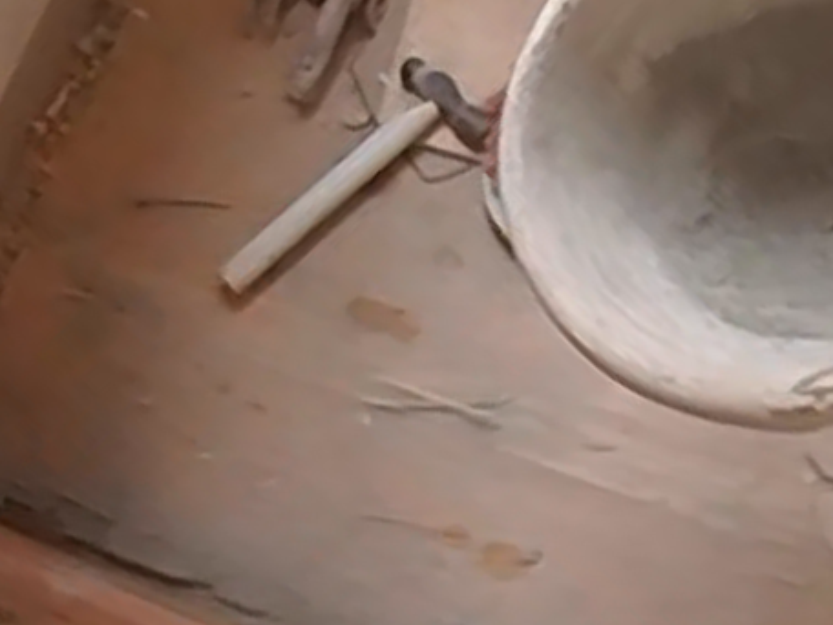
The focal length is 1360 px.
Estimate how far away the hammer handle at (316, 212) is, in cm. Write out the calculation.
Edges: (221, 293), (432, 106)
True span ≈ 23.4 cm
Apparent span = √((432 − 221)² + (293 − 106)²) = 282 px
Depth = focal length × true span / apparent span = 1360 × 23.4 / 282 = 112.9 cm
